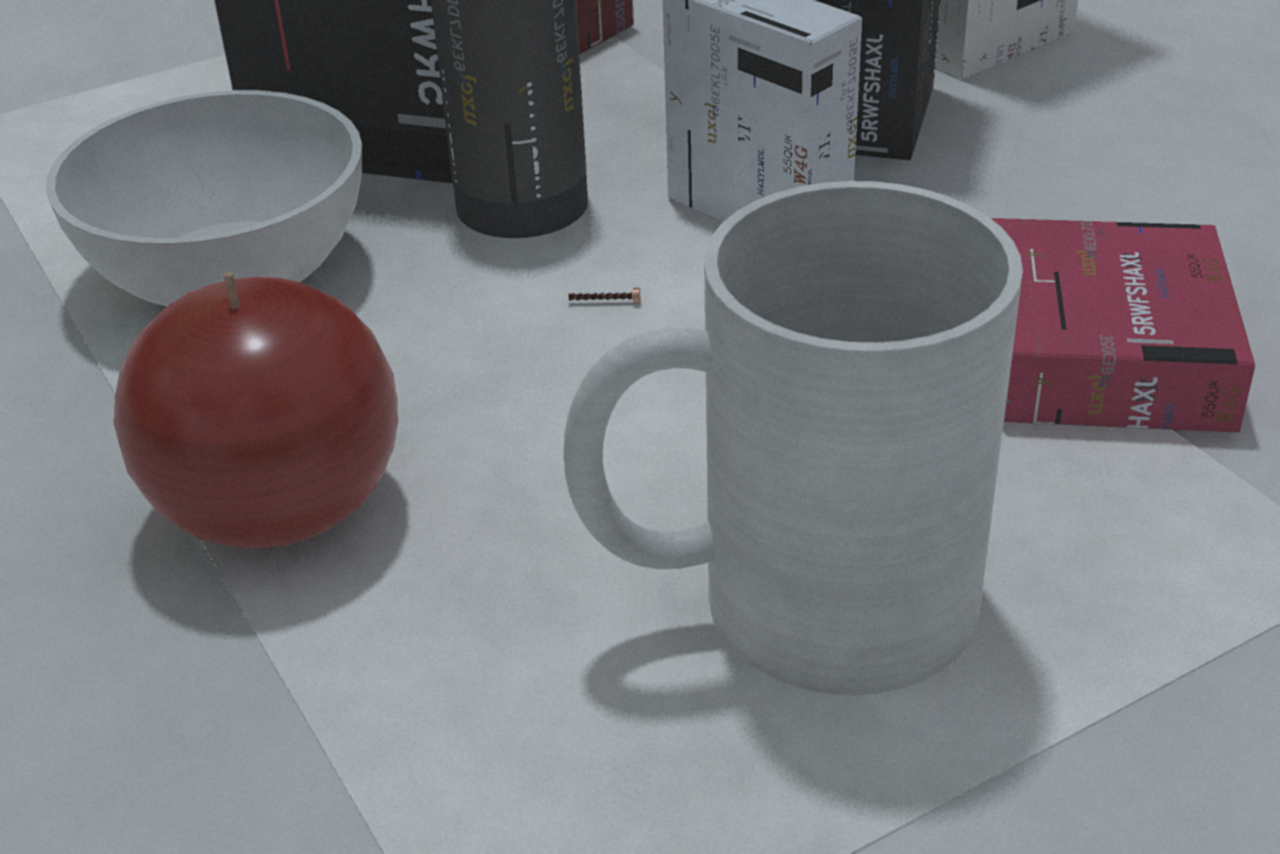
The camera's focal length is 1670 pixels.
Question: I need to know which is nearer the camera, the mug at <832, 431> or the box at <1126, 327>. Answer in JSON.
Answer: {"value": "mug"}

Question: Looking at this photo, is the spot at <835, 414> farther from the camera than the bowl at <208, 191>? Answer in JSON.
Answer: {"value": false}

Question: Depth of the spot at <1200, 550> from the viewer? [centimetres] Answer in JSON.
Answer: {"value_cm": 46.6}

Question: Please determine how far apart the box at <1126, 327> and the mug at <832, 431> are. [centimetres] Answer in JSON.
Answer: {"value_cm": 17.0}

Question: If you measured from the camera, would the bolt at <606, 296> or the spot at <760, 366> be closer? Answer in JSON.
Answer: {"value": "spot at <760, 366>"}

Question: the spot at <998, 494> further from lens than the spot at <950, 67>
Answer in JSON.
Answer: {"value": false}

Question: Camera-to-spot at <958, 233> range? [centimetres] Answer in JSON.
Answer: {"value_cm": 41.0}

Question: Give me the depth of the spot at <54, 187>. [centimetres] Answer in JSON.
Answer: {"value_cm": 55.9}

